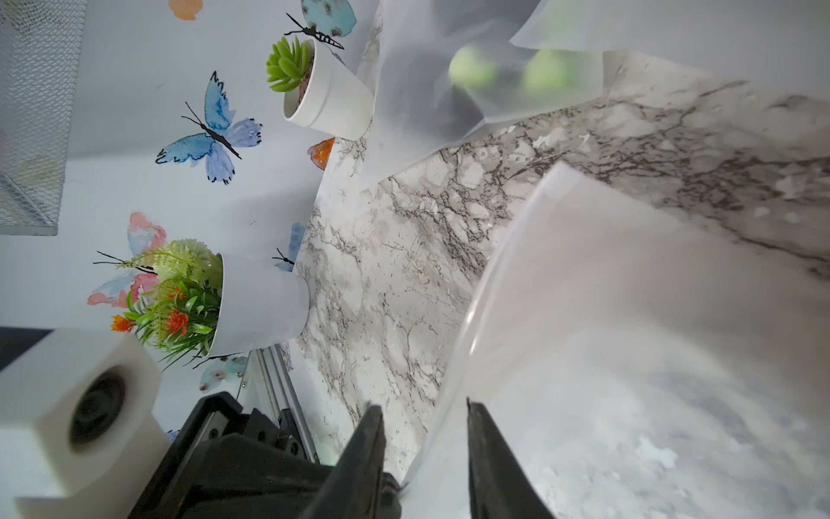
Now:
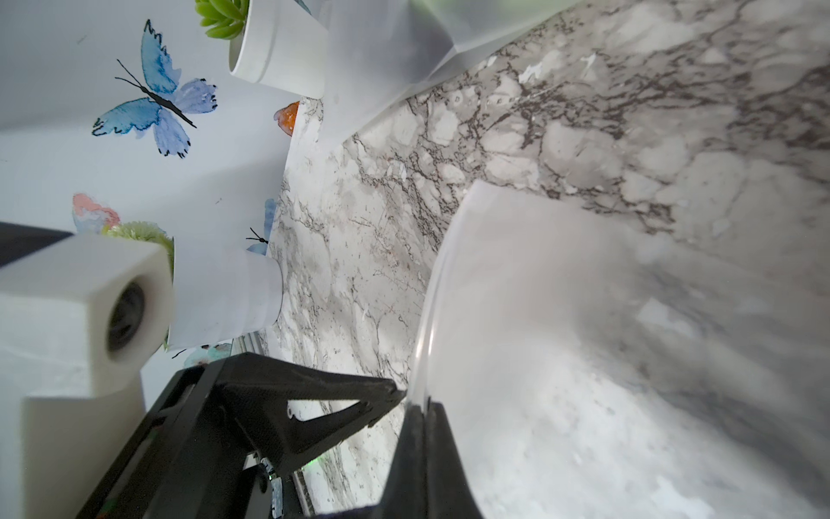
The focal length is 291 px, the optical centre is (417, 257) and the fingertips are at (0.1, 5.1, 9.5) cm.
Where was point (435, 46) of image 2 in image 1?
[469, 117]
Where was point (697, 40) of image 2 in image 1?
[657, 133]
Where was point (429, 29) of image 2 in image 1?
[467, 105]
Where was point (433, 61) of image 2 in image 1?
[467, 127]
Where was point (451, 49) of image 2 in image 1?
[481, 120]
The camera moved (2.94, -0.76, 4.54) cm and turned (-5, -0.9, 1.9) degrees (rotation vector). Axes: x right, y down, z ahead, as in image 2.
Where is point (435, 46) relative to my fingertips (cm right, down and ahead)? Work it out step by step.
In image 1: (469, 117)
Lens distortion: small
With the camera's turn undone = (469, 117) rotated by (5, 0.9, -1.9) degrees = (471, 82)
Parallax in x = 471 - 435 = 36 px
Pixels from centre = 471 - 417 = 54 px
Depth = (focal length · move right - pixels from centre · move ahead) / parallax = (291 · 2.94 - 54 · 4.54) / 36 = (855.54 - 245.16) / 36 = 610.38 / 36 = 17.0 cm
Right of the camera ≈ 1.0 cm
Down from the camera ≈ -11.6 cm
Offset = (right, down, depth) - fingertips = (1.0, -11.6, 17.0) - (0.1, 5.1, 9.5) = (0.9, -16.7, 7.5) cm
Would closing now pinch that exact spot? no
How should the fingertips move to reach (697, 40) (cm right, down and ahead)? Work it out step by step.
In image 1: (657, 133)
Lens distortion: small
With the camera's turn undone = (657, 133) rotated by (5, 0.9, -1.9) degrees = (671, 91)
Parallax in y = 91 - 40 = 51 px
Pixels from centre = 91 - 257 = -166 px
Depth = (focal length · move down - pixels from centre · move ahead) / parallax = (291 · (-0.76) - (-166) · 4.54) / 51 = (-221.16 - (-753.64)) / 51 = 532.48 / 51 = 10.4 cm
Right of the camera ≈ 10.1 cm
Down from the camera ≈ -7.3 cm
Offset = (right, down, depth) - fingertips = (10.1, -7.3, 10.4) - (0.1, 5.1, 9.5) = (10.0, -12.4, 0.9) cm
Would closing now pinch that exact spot? no
